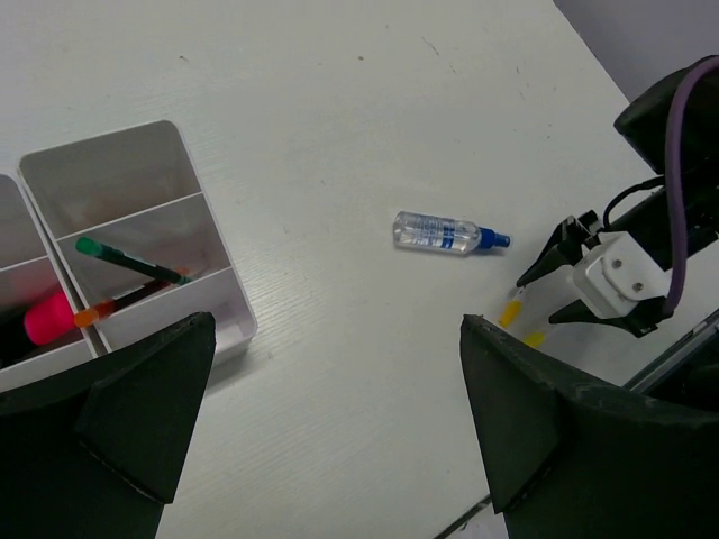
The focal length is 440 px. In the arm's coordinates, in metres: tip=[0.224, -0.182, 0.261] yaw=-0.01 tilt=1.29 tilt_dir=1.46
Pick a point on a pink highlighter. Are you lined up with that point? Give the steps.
Pink highlighter: pixel (41, 325)
Where the gripper would land if lowered straight down: (255, 403)
Gap right in the picture ≈ -0.149 m
Gap up in the picture ≈ 0.037 m
Picture right, in the arm's axes = (cos(yaw), sin(yaw)) = (cos(-0.01), sin(-0.01)) = (1.000, -0.010)
Picture up, in the arm's axes = (-sin(yaw), cos(yaw)) = (0.010, 1.000)
Move = gap right × picture right + gap up × picture up = -0.149 × (1.000, -0.010) + 0.037 × (0.010, 1.000) = (-0.149, 0.038) m
New position = tip + move = (0.224, -0.182) + (-0.149, 0.038) = (0.075, -0.144) m
Length of the move = √((-0.149)² + 0.038²) = 0.154 m
Lined up (within 0.02 m)? 0.154 ≥ 0.02, so no
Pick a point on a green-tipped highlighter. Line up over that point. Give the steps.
Green-tipped highlighter: pixel (85, 246)
Where the gripper would land if lowered straight down: (255, 403)
Gap right in the picture ≈ -0.118 m
Gap up in the picture ≈ 0.072 m
Picture right, in the arm's axes = (cos(yaw), sin(yaw)) = (cos(-0.01), sin(-0.01)) = (1.000, -0.010)
Picture up, in the arm's axes = (-sin(yaw), cos(yaw)) = (0.010, 1.000)
Move = gap right × picture right + gap up × picture up = -0.118 × (1.000, -0.010) + 0.072 × (0.010, 1.000) = (-0.117, 0.073) m
New position = tip + move = (0.224, -0.182) + (-0.117, 0.073) = (0.107, -0.109) m
Length of the move = √((-0.117)² + 0.073²) = 0.138 m
Lined up already (within 0.02 m)? 0.138 ≥ 0.02, so no
